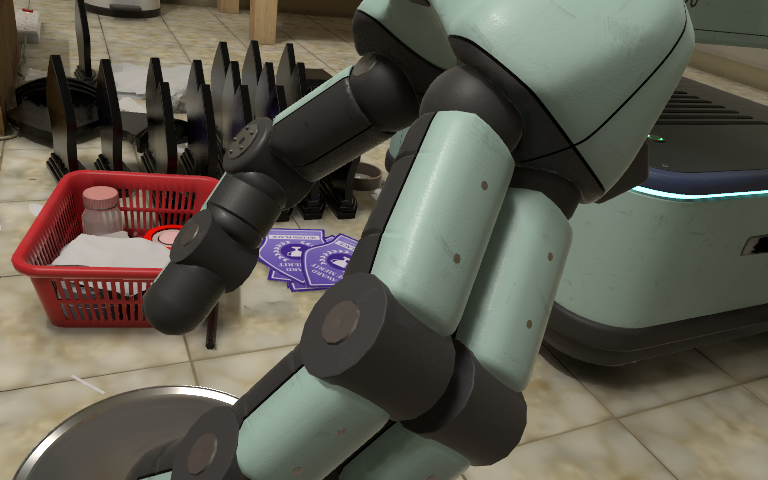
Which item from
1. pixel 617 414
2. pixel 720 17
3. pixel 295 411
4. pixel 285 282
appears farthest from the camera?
pixel 285 282

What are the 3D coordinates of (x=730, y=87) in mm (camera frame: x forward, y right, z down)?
(2527, 1419, -624)

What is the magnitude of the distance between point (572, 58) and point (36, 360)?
2.040 feet

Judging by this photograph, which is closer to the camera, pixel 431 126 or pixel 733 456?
pixel 431 126

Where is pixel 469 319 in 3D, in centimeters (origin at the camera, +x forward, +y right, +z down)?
(14.2, 2.0, 1.8)

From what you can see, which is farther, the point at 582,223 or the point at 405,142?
the point at 582,223

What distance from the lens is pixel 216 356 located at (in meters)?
0.645

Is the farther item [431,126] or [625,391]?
[625,391]

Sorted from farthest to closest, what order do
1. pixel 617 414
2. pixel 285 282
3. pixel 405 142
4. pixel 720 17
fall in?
1. pixel 285 282
2. pixel 617 414
3. pixel 720 17
4. pixel 405 142

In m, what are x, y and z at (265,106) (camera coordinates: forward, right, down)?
(1.008, -0.194, -0.218)

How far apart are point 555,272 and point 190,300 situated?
13.6 centimetres

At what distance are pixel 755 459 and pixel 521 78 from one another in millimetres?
652

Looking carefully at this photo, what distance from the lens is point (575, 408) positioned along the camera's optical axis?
65.3cm

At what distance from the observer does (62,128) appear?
2.874 feet

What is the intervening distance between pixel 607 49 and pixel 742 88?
9.401 feet

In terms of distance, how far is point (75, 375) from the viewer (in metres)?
0.591

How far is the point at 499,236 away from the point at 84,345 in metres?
0.595

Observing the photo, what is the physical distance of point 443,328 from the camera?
12.6 cm

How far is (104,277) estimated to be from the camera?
0.604 meters

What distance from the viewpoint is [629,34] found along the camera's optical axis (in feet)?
0.444

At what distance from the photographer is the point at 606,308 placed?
0.626 m

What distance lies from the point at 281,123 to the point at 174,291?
7.3cm

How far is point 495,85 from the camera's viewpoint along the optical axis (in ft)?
0.449
